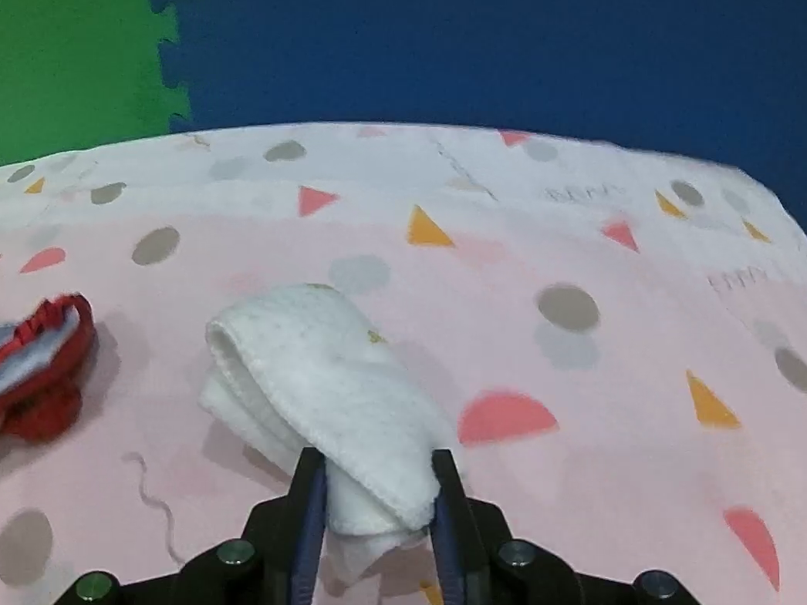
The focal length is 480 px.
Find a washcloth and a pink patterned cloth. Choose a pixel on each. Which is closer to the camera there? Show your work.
Washcloth: at (303, 371), depth ≈ 11.3 cm
Pink patterned cloth: at (646, 357), depth ≈ 18.5 cm
Comparison: 11.3 < 18.5
Closer to the camera: washcloth
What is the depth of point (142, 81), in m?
0.347
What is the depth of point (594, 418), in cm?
16.4
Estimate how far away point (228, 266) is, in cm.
23.3
